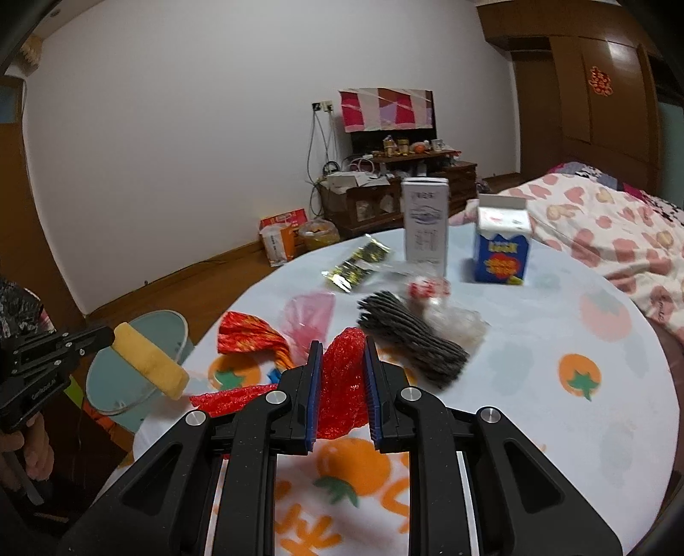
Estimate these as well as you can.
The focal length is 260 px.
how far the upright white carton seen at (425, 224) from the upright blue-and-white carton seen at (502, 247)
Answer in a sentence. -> The estimated distance from the upright blue-and-white carton seen at (502, 247) to the upright white carton seen at (425, 224) is 106 mm.
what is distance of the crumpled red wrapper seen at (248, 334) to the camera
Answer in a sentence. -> From where the picture was taken, the crumpled red wrapper seen at (248, 334) is about 253 mm away.
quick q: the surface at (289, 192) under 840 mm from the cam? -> no
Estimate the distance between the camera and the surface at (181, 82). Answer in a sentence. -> Along the camera's viewing axis, the surface at (181, 82) is 1247 mm out.
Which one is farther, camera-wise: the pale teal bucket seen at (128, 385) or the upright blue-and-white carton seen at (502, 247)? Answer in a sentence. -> In terms of distance to the camera, between the pale teal bucket seen at (128, 385) and the upright blue-and-white carton seen at (502, 247) the larger belongs to the pale teal bucket.
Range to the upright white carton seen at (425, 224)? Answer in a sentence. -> From the viewpoint of this photo, the upright white carton seen at (425, 224) is 311 mm away.
